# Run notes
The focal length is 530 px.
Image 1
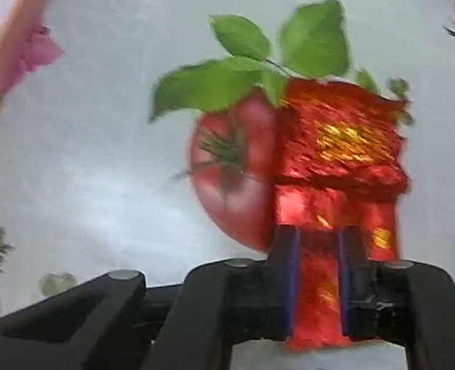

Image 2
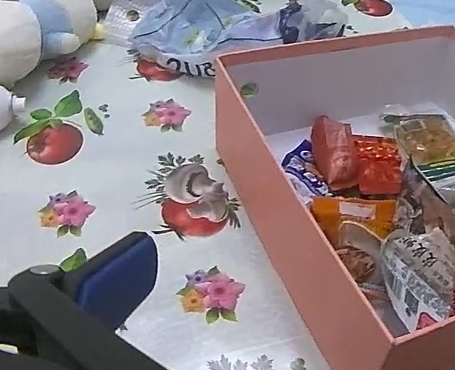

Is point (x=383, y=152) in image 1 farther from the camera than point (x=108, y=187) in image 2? No
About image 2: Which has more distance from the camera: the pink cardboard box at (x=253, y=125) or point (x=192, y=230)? point (x=192, y=230)
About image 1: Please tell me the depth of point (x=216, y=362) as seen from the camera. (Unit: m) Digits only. 0.074
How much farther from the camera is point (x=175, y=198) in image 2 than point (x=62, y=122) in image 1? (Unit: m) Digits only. 0.358
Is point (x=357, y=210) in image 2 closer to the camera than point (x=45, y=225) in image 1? No
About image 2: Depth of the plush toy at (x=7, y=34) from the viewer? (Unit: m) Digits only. 0.584
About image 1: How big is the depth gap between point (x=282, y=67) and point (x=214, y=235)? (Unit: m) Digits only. 0.034
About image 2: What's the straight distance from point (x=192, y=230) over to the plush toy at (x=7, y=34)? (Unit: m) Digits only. 0.328
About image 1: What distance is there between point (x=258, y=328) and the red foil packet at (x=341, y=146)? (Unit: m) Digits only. 0.120
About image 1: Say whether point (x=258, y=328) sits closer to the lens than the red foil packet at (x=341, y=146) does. Yes
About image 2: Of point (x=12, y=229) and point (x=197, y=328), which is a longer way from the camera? point (x=12, y=229)
